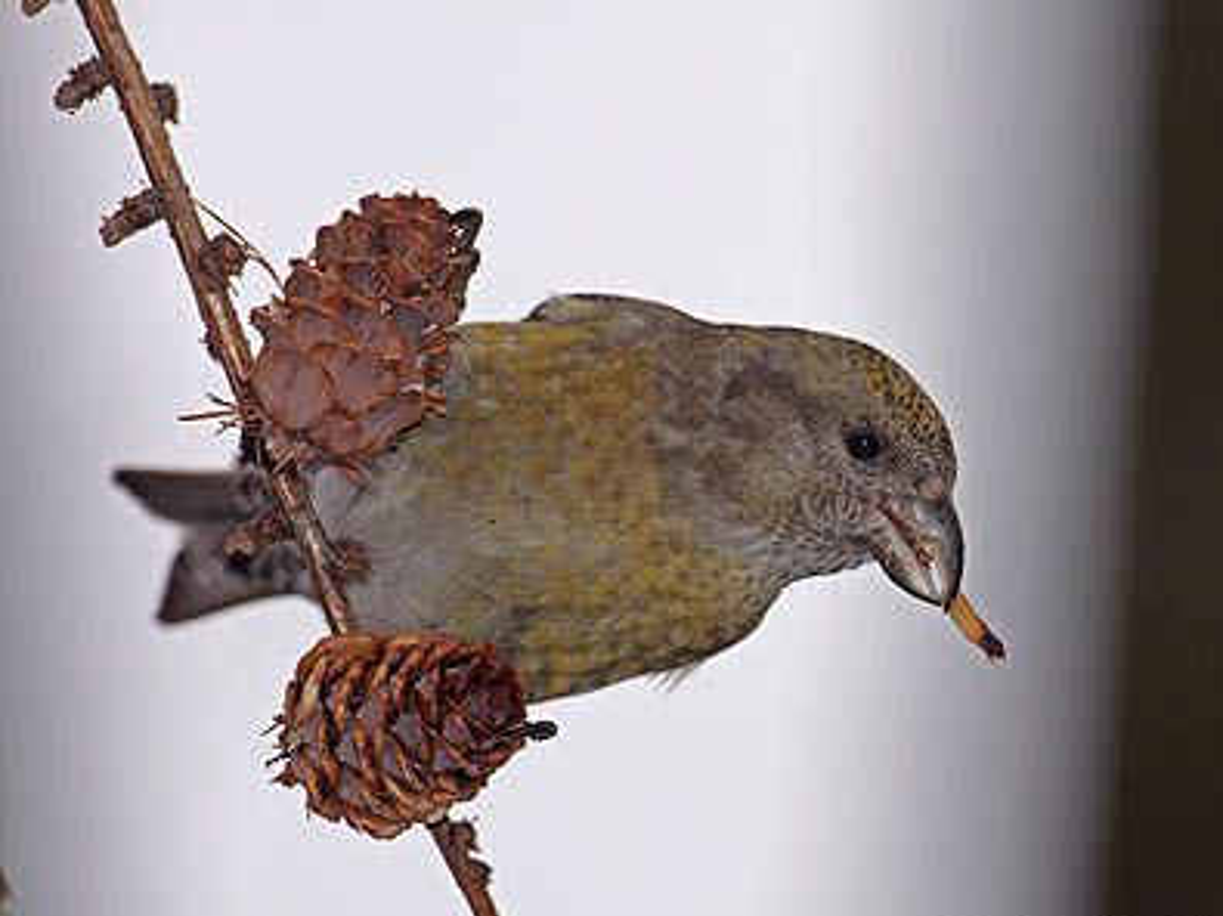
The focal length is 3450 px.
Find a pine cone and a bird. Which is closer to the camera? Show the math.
Pine cone: pixel (363, 332), depth ≈ 38.6 cm
Bird: pixel (611, 493), depth ≈ 52.7 cm
Compare the depths: 38.6 < 52.7
Closer to the camera: pine cone
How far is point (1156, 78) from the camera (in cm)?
77.7
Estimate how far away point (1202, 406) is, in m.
0.756
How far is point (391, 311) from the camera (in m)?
0.388
